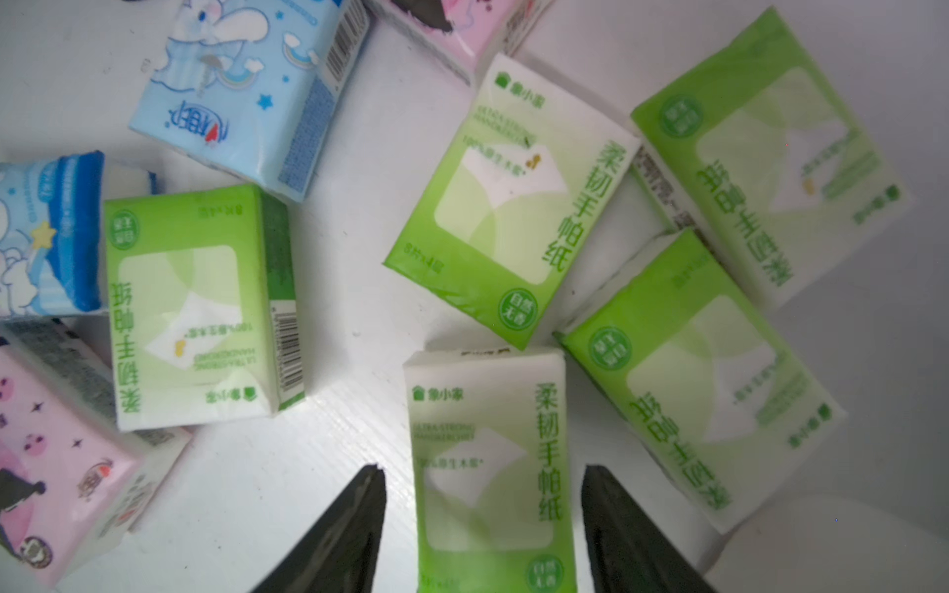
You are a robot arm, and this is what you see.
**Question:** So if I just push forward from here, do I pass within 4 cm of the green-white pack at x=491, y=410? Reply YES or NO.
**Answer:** YES

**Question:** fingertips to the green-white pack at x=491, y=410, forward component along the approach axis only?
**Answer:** 0.7 cm

